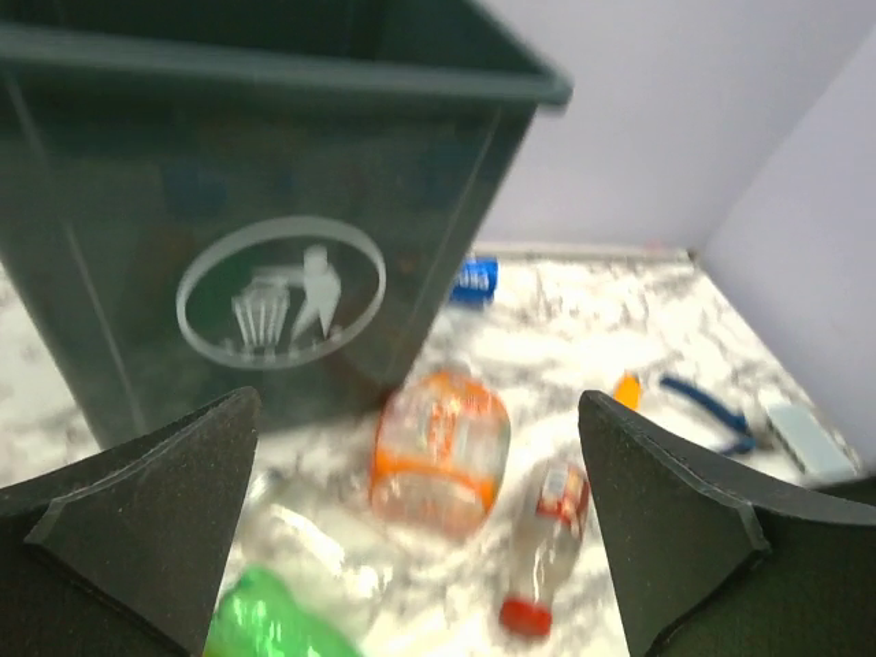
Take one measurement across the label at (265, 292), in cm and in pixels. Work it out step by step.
Physical span ≈ 13.0 cm
Opposite edges: (177, 292), (383, 292)
Apparent span = 383 - 177 = 206 px
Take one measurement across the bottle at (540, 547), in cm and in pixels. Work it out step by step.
Physical span ≈ 5.4 cm
Opposite edges: (511, 540), (576, 557)
Apparent span = √((576 - 511)² + (557 - 540)²) = 67 px
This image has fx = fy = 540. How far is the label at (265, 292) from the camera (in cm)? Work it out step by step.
Depth = focal length · physical span / apparent span = 540 · 13.0 / 206 = 34.1 cm
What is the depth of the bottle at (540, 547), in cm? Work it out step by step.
Depth = focal length · physical span / apparent span = 540 · 5.4 / 67 = 43.5 cm
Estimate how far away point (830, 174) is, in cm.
73.6
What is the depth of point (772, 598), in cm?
6.3
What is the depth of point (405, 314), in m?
0.41
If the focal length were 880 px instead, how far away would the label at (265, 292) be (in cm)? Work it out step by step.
Depth = focal length · physical span / apparent span = 880 · 13.0 / 206 = 55.5 cm
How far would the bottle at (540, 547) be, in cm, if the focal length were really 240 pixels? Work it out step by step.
Depth = focal length · physical span / apparent span = 240 · 5.4 / 67 = 19.3 cm
